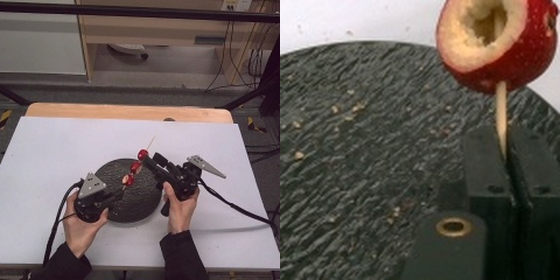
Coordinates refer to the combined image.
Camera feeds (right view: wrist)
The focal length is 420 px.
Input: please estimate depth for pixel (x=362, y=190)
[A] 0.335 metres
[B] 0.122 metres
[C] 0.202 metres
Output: [C]
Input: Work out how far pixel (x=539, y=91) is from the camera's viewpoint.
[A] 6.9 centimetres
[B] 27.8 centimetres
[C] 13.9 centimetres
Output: [B]
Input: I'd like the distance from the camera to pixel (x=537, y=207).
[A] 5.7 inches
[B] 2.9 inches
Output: [B]
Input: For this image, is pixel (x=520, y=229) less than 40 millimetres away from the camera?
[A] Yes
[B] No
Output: [B]
